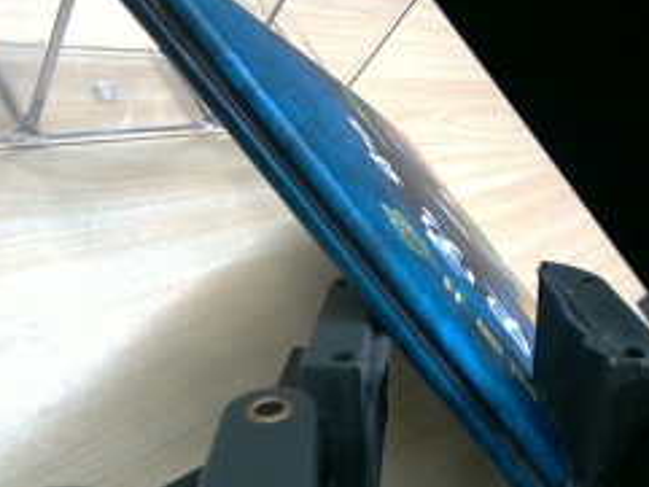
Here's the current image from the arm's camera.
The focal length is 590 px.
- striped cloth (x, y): Not in frame
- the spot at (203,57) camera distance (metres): 0.09
